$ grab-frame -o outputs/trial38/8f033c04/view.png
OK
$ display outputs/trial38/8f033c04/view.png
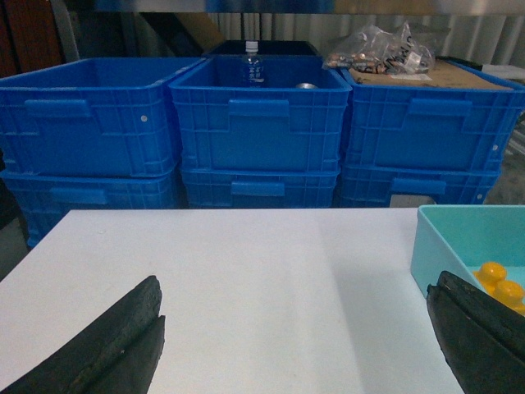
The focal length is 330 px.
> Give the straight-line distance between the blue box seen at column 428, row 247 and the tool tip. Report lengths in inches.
13.9
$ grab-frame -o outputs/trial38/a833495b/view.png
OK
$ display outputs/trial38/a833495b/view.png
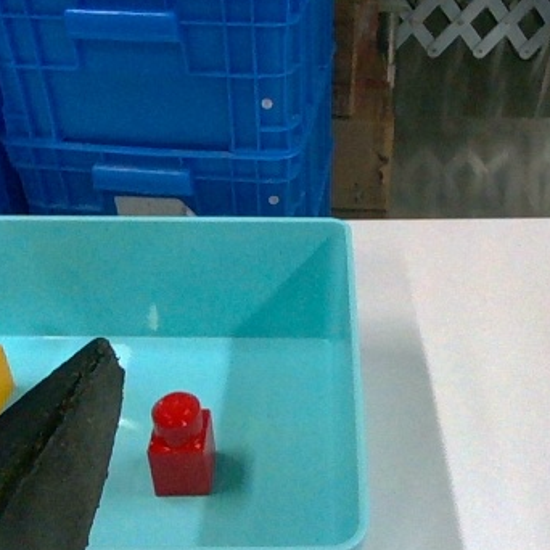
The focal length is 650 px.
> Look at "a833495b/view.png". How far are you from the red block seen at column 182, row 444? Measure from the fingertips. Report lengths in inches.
10.8
